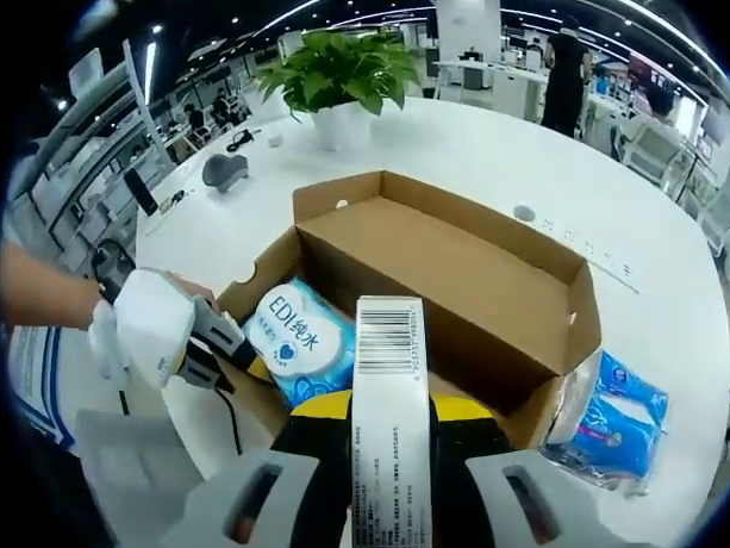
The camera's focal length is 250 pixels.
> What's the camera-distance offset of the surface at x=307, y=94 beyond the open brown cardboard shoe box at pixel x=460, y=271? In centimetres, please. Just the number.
15.5
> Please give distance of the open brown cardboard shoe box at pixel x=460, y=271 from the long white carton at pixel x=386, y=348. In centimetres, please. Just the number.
15.4
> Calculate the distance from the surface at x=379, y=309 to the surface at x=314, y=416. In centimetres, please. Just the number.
4.7
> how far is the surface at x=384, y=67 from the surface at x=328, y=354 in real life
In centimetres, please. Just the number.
55.1
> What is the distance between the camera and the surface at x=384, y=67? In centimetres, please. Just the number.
40.1
